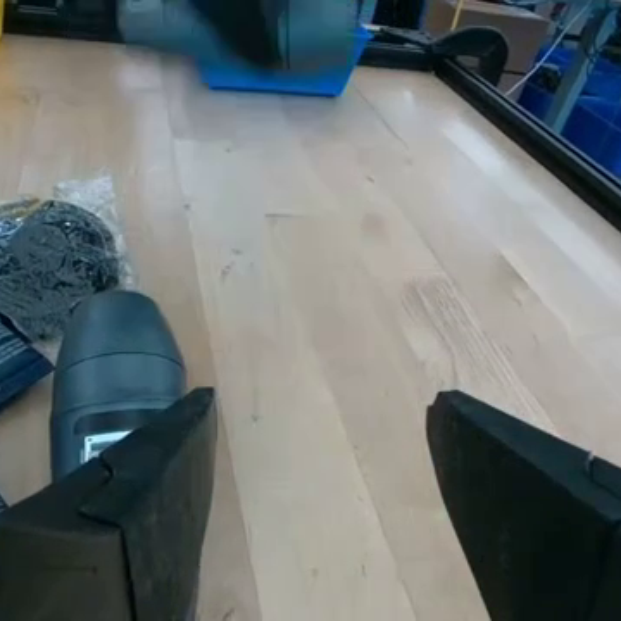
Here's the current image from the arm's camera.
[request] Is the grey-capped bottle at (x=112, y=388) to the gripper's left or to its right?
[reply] Left
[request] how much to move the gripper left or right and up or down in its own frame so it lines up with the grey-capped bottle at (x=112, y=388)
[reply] Left: 57 mm; down: 25 mm
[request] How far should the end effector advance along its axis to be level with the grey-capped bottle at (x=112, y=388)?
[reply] Roughly 57 mm
